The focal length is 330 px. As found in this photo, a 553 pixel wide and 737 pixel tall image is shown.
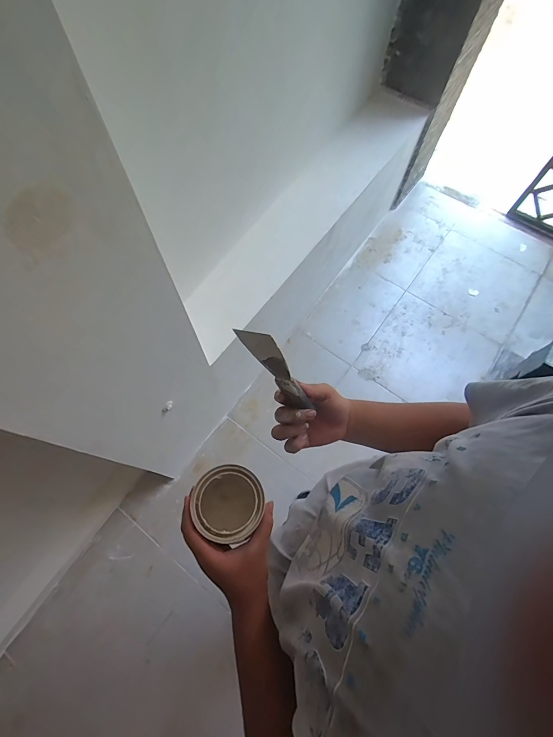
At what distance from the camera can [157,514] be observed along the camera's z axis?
145.1cm

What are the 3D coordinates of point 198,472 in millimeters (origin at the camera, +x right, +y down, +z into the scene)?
(-366, 487, 1559)

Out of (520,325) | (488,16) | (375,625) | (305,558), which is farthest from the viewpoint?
(520,325)

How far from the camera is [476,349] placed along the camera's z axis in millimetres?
1742

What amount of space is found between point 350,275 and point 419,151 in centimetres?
74.2

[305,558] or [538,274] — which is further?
[538,274]

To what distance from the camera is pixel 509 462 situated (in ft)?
0.819

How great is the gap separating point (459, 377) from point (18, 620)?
2.173m

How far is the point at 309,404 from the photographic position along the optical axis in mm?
458

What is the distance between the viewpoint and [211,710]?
1233 millimetres

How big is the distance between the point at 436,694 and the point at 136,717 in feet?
5.462

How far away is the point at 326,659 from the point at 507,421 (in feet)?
0.799

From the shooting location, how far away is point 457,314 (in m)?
1.817

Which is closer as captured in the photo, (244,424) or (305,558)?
(305,558)

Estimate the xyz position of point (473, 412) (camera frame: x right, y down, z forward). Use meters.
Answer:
(0.277, 0.062, 0.468)

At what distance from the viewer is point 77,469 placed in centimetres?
139.0

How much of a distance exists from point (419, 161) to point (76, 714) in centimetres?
304.4

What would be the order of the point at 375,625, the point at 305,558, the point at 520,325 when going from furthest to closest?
the point at 520,325 > the point at 305,558 > the point at 375,625

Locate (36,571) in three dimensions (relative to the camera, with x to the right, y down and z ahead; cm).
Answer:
(-98.6, 83.6, 137.2)

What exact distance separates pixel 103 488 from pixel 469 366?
1832 mm

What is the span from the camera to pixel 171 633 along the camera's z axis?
52.56 inches

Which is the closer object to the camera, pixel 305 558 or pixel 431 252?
pixel 305 558

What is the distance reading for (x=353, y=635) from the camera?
0.234 meters
